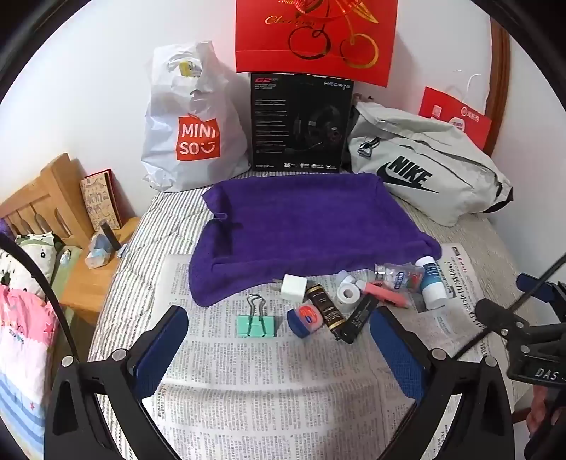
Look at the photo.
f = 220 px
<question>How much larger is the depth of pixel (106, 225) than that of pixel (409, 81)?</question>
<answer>Pixel (106, 225) sits 11.3 cm further back.</answer>
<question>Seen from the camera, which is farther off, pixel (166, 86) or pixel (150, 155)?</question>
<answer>Pixel (150, 155) sits farther back.</answer>
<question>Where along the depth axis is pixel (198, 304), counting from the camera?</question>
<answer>About 25.3 cm from the camera.</answer>
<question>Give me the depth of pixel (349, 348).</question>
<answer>22.3 cm, roughly.</answer>
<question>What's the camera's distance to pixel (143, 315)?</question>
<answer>Estimated at 24.3 cm.</answer>
